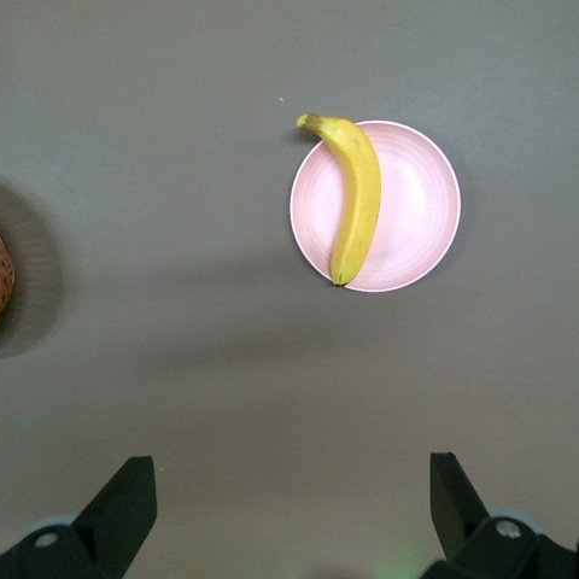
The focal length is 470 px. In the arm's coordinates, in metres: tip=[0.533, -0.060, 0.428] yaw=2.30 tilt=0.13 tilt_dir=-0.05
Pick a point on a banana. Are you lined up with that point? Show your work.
Banana: at (346, 139)
Going straight down, the gripper lands at: (341, 273)
Offset right in the image: about 0.007 m
Offset up in the image: about 0.151 m
Image right, in the arm's axes = (cos(yaw), sin(yaw)) = (cos(2.30), sin(2.30)) = (-0.666, 0.746)
Image up, in the arm's axes = (-sin(yaw), cos(yaw)) = (-0.746, -0.666)
Move = offset right * image right + offset up * image up = 0.007 * (-0.666, 0.746) + 0.151 * (-0.746, -0.666) = (-0.117, -0.095) m
Goal = tip + move = (0.533, -0.060) + (-0.117, -0.095) = (0.416, -0.155) m
Length of the move = sqrt((-0.117)^2 + (-0.095)^2) = 0.151 m
Lined up (within 0.02 m)? 0.151 >= 0.02, so no
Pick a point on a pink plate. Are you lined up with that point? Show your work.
Pink plate: at (421, 192)
Going straight down, the gripper lands at: (341, 273)
Offset right in the image: about 0.094 m
Offset up in the image: about 0.093 m
Image right, in the arm's axes = (cos(yaw), sin(yaw)) = (cos(2.30), sin(2.30)) = (-0.666, 0.746)
Image up, in the arm's axes = (-sin(yaw), cos(yaw)) = (-0.746, -0.666)
Move = offset right * image right + offset up * image up = 0.094 * (-0.666, 0.746) + 0.093 * (-0.746, -0.666) = (-0.132, 0.008) m
Goal = tip + move = (0.533, -0.060) + (-0.132, 0.008) = (0.401, -0.052) m
Length of the move = sqrt((-0.132)^2 + 0.008^2) = 0.132 m
Lined up (within 0.02 m)? 0.132 >= 0.02, so no
